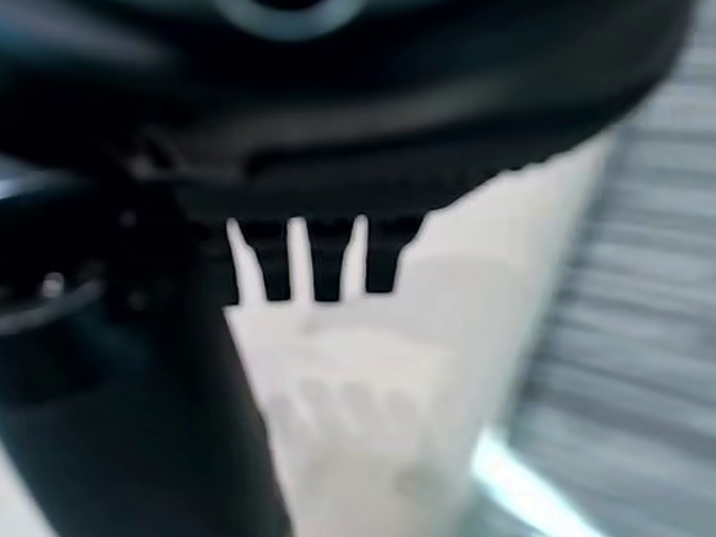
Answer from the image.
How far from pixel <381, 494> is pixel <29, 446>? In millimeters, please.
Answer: about 163 mm
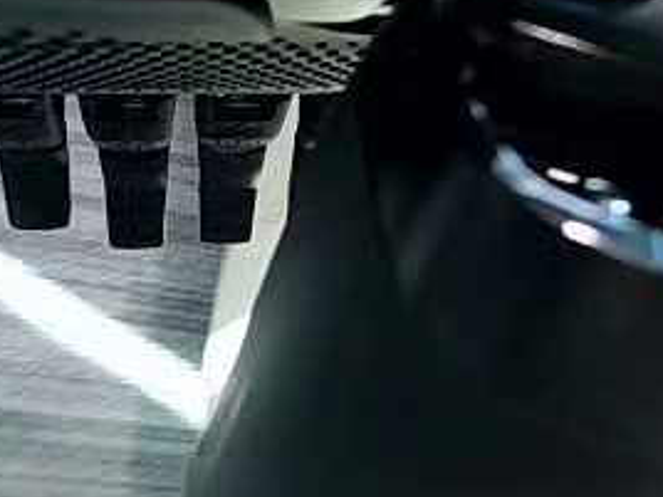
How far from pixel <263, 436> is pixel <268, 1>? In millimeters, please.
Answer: about 46 mm
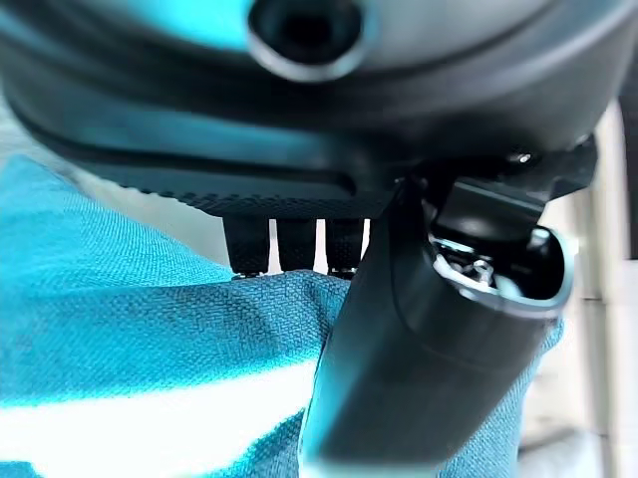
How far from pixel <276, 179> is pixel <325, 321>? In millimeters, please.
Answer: about 48 mm
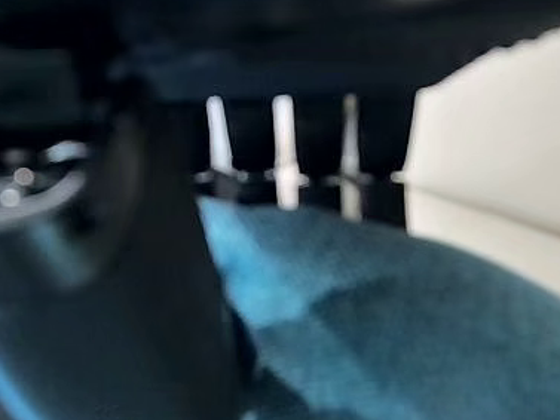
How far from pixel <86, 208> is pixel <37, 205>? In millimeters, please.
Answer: about 6 mm
